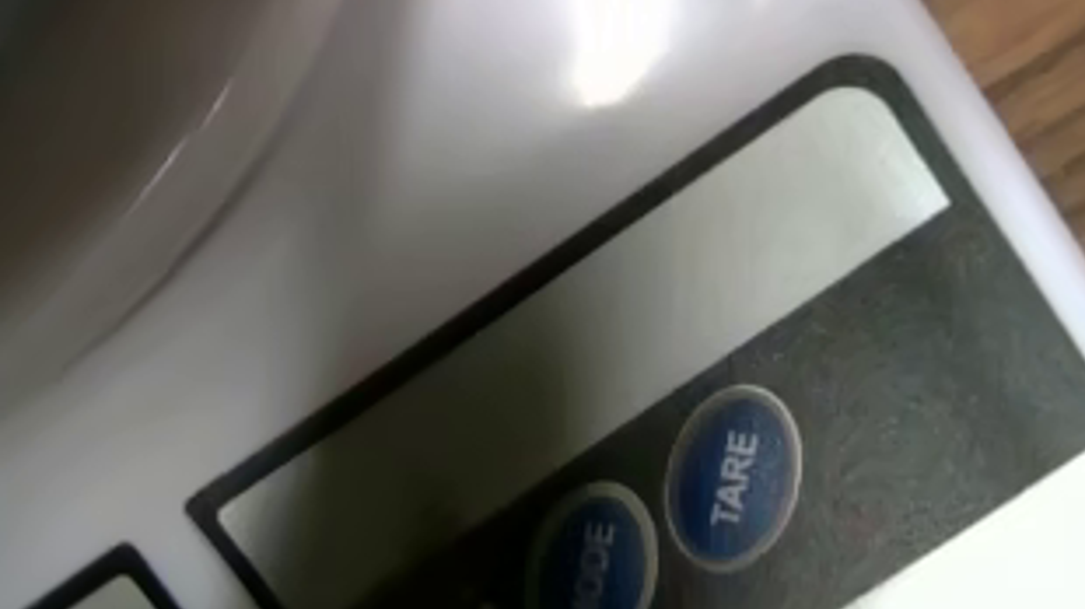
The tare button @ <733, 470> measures 11 millimeters across.
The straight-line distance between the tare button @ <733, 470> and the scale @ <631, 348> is 13 millimeters.
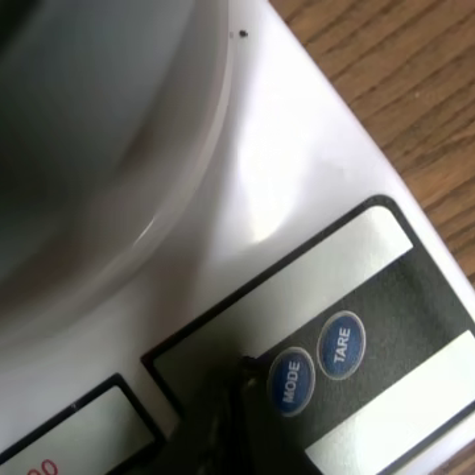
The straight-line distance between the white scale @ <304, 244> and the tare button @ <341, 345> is 25 millimeters.
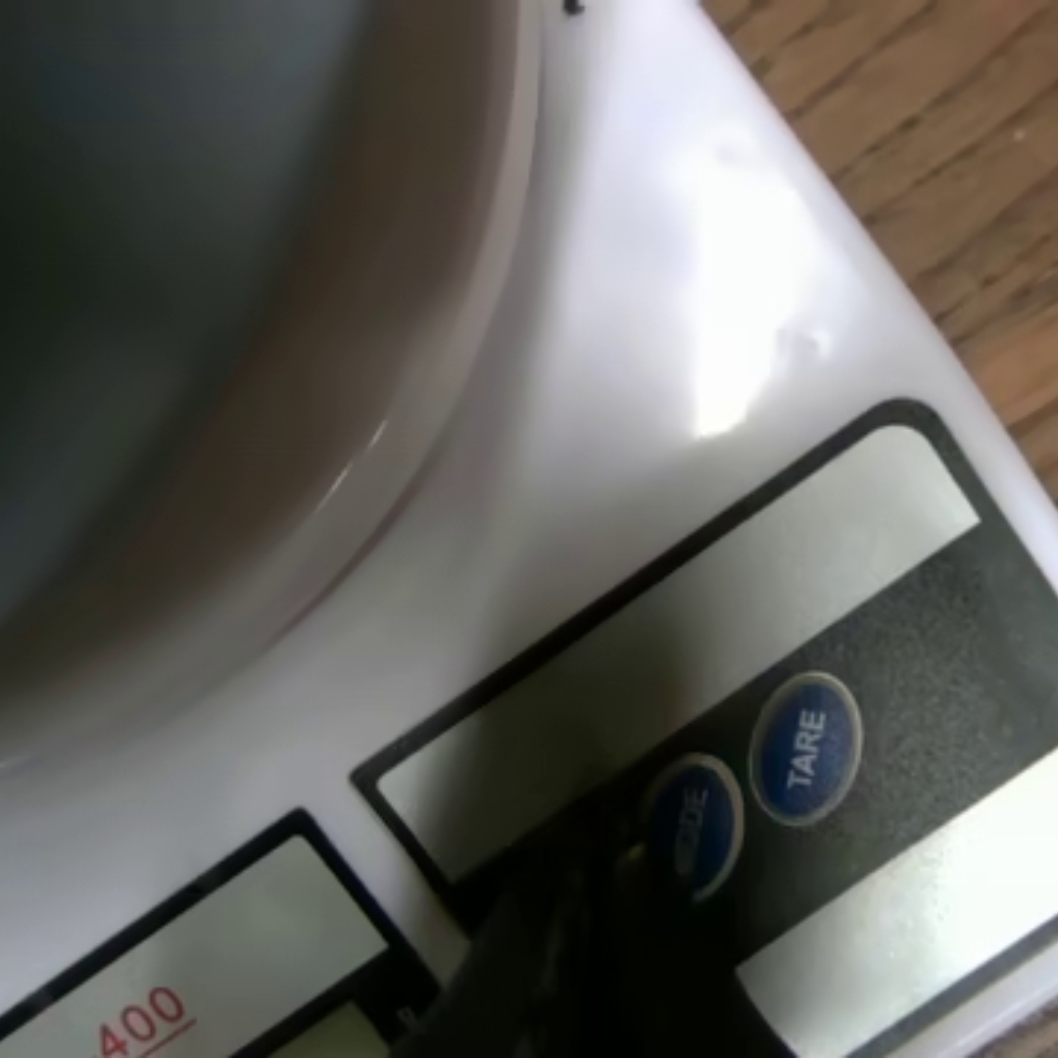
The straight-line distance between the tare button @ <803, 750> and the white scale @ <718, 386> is 37 millimeters.
